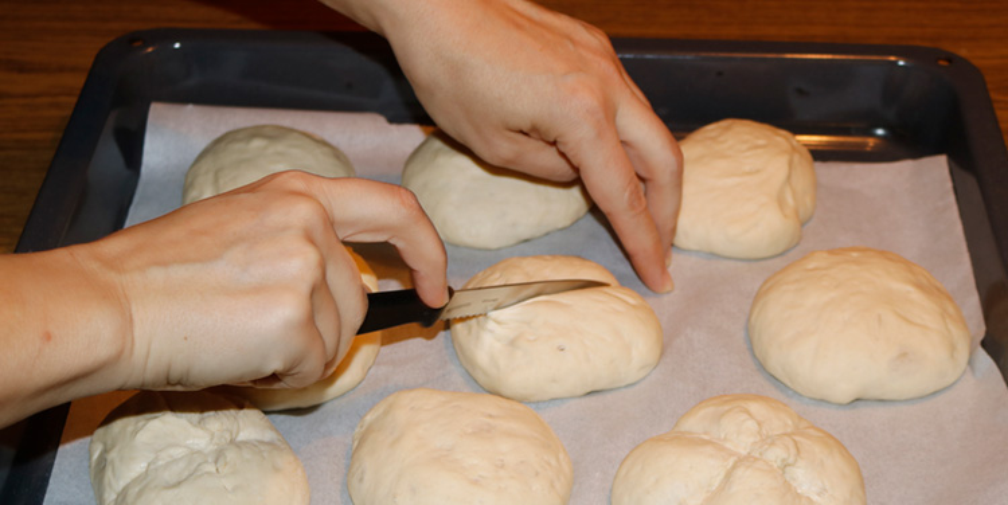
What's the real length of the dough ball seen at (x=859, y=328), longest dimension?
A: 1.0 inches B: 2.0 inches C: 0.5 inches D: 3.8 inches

D

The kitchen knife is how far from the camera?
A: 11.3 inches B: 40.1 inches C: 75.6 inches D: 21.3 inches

D

